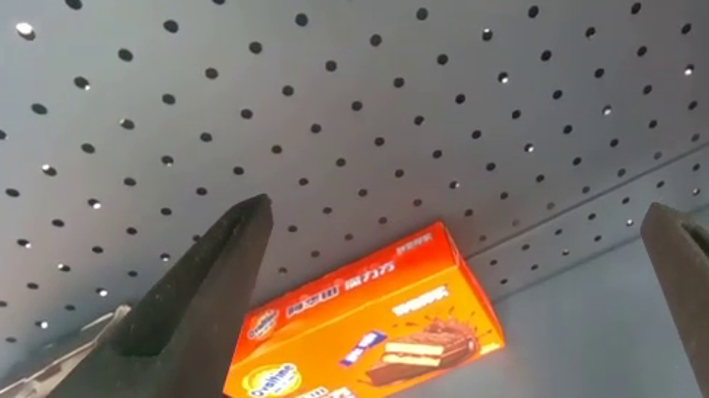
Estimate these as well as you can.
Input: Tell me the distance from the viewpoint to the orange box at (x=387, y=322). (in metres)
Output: 0.29 metres.
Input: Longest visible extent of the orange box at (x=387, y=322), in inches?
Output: 7 inches.
